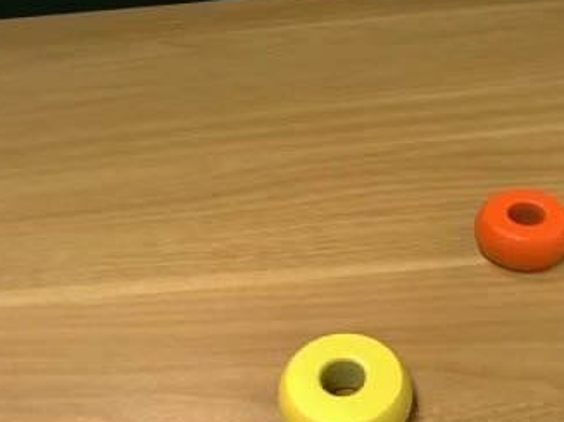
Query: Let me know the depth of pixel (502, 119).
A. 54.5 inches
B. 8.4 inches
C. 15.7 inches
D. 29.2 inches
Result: C.
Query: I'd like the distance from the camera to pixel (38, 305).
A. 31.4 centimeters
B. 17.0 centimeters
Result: A.
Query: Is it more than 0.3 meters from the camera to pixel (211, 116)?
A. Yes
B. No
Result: A.
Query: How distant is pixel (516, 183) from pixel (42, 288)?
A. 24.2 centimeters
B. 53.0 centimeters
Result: A.
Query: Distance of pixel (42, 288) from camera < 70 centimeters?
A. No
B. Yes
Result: B.
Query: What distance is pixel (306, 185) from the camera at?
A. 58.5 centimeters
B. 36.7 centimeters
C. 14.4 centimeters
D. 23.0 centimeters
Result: B.
